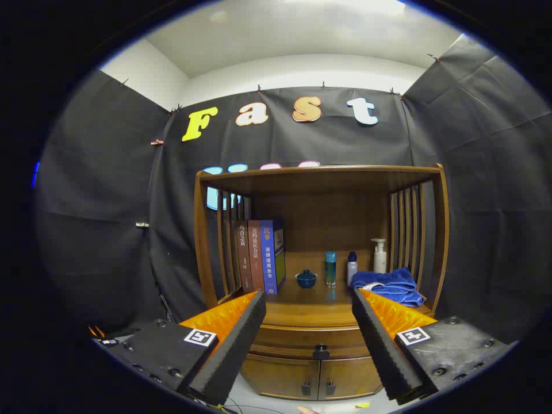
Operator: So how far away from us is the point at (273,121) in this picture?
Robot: 122.9 cm
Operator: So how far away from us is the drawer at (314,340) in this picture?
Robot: 29.9 cm
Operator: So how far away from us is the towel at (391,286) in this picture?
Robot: 35.4 cm
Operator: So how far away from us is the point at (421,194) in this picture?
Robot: 37.8 cm
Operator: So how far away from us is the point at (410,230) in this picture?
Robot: 43.9 cm
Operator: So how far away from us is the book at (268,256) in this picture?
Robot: 54.4 cm
